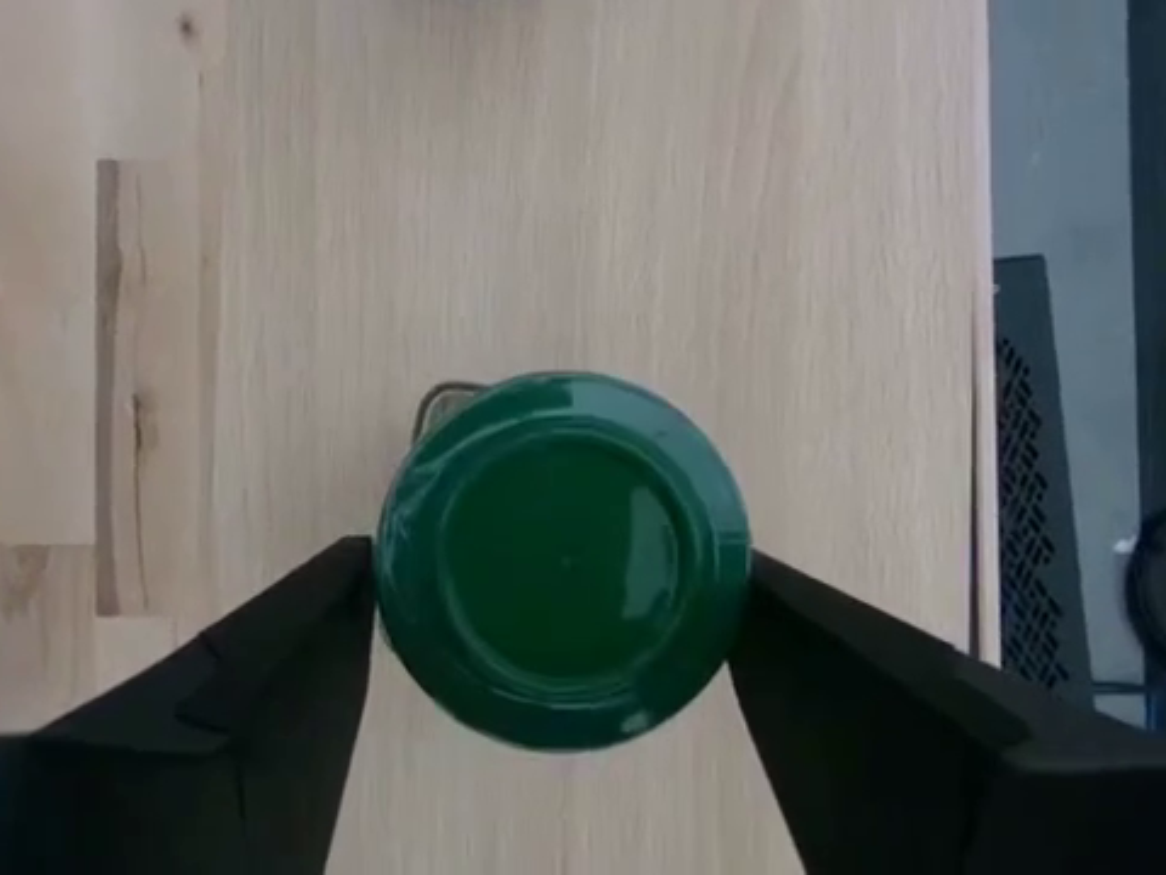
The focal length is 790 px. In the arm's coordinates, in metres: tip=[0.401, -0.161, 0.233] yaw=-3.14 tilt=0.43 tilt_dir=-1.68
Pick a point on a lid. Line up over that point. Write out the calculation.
Lid: at (564, 557)
Going straight down, the gripper lands at: (552, 580)
Gap right in the image ≈ -0.002 m
Gap up in the image ≈ 0.004 m
Image right, in the arm's axes = (cos(yaw), sin(yaw)) = (cos(-3.14), sin(-3.14)) = (-1.000, -0.002)
Image up, in the arm's axes = (-sin(yaw), cos(yaw)) = (0.002, -1.000)
Move = gap right · image right + gap up · image up = -0.002 · (-1.000, -0.002) + 0.004 · (0.002, -1.000) = (0.002, -0.004) m
Target = tip + move = (0.401, -0.161) + (0.002, -0.004) = (0.403, -0.165) m
Length of the move = √(0.002² + (-0.004)²) = 0.004 m
Lined up to begin with (within 0.02 m)? 0.004 < 0.02, so yes
